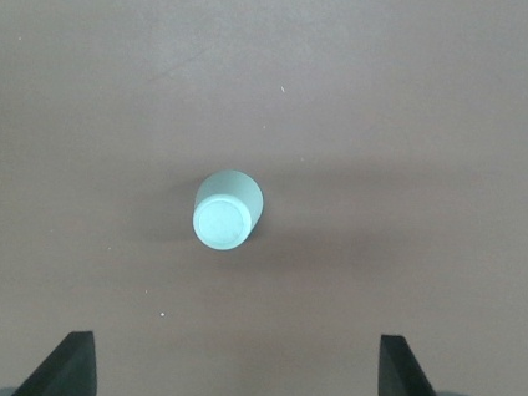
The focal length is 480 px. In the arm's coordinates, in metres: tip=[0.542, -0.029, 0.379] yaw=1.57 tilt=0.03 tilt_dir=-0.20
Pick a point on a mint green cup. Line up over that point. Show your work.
Mint green cup: pixel (227, 208)
Going straight down, the gripper lands at: (263, 175)
Error right in the picture ≈ -0.033 m
Error up in the picture ≈ -0.018 m
Picture right, in the arm's axes = (cos(yaw), sin(yaw)) = (cos(1.57), sin(1.57)) = (0.001, 1.000)
Picture up, in the arm's axes = (-sin(yaw), cos(yaw)) = (-1.000, 0.001)
Move = error right × picture right + error up × picture up = -0.033 × (0.001, 1.000) + (-0.018) × (-1.000, 0.001) = (0.018, -0.033) m
Goal = tip + move = (0.542, -0.029) + (0.018, -0.033) = (0.560, -0.062) m
Length of the move = √(0.018² + (-0.033)²) = 0.038 m
Lined up already (within 0.02 m)? 0.038 ≥ 0.02, so no
